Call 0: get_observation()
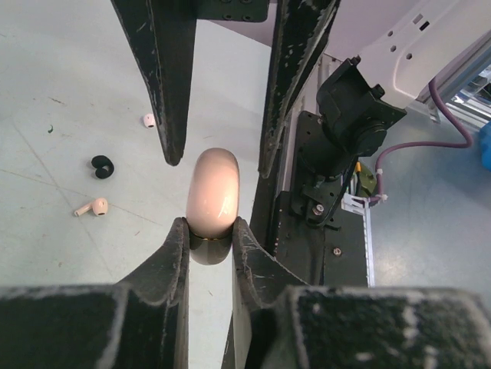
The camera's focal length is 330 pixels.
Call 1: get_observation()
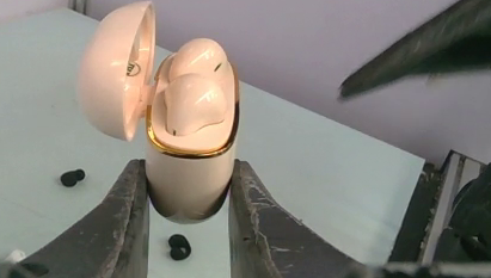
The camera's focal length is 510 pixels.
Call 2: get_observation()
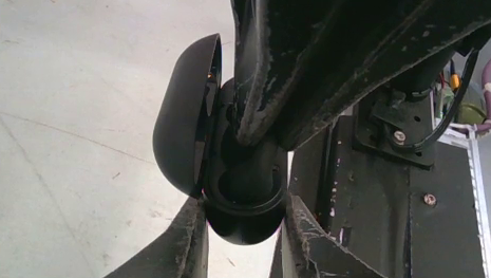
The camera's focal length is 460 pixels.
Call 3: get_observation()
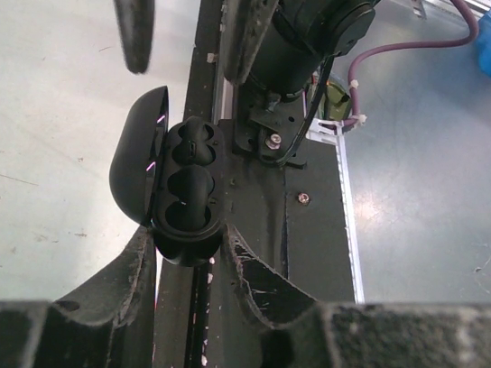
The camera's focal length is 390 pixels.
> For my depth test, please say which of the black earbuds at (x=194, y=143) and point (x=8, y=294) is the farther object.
Point (x=8, y=294)
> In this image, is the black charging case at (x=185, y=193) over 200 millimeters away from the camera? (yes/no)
No
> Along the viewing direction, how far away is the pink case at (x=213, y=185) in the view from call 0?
Roughly 138 millimeters
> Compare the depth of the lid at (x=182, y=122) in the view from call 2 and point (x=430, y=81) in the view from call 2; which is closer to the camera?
The lid at (x=182, y=122) in the view from call 2
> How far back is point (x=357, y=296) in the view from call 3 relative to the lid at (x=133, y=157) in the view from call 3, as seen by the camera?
Roughly 190 millimeters
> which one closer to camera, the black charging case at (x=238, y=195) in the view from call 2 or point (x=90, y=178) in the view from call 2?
The black charging case at (x=238, y=195) in the view from call 2
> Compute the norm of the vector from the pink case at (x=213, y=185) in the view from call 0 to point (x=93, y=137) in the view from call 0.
Roughly 292 millimeters
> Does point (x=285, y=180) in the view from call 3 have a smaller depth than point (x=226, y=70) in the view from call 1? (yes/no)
No
